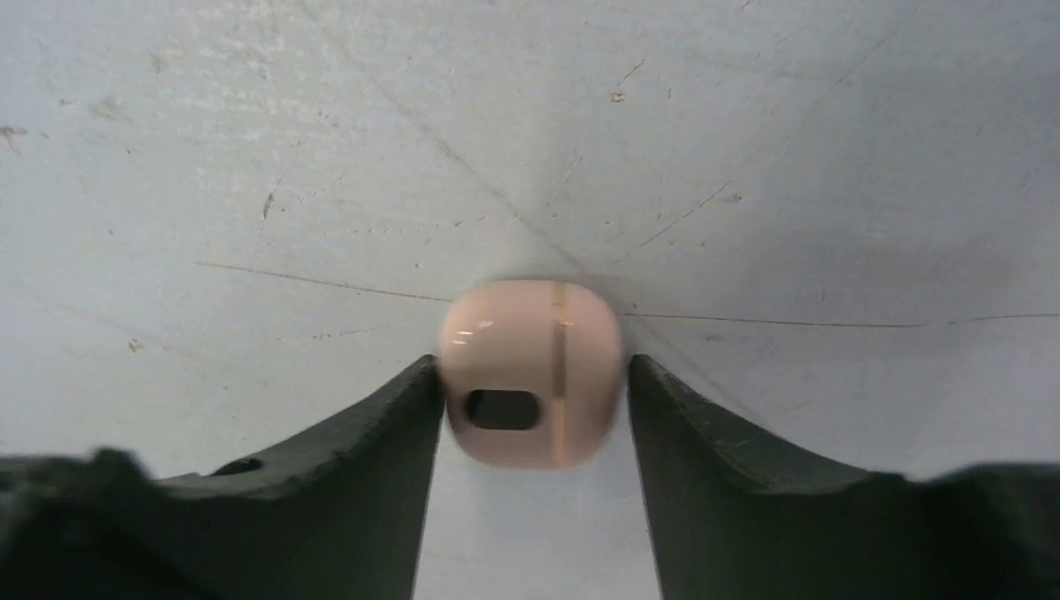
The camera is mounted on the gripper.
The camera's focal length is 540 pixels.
To pick up the beige-pink charging case at 531,336, how wide is it across?
A: 0.030 m B: 0.020 m C: 0.044 m D: 0.064 m
C
